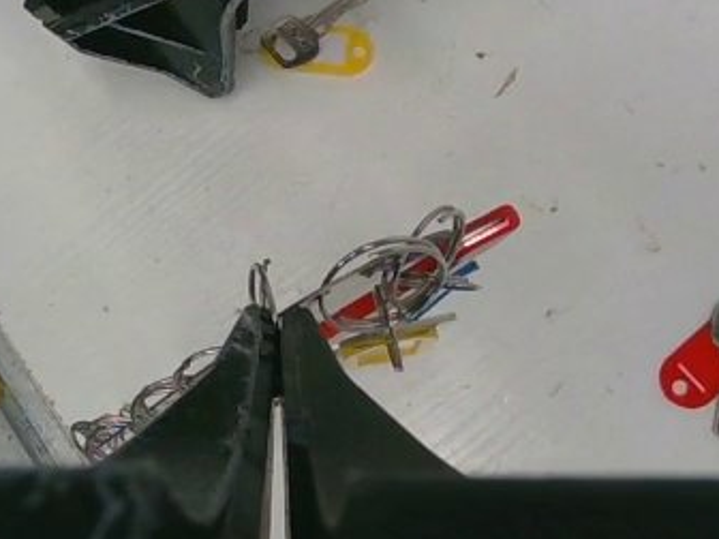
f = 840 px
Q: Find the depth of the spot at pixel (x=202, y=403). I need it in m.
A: Depth: 0.097m.
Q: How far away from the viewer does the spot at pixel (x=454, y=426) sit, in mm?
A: Its depth is about 334mm.
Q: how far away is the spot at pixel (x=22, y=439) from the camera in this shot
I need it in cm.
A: 33.6cm or so.
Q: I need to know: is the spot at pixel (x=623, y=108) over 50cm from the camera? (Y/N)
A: N
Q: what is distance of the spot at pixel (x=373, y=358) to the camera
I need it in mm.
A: About 337mm.
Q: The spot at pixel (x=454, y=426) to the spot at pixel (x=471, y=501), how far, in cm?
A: My estimate is 30.5cm.
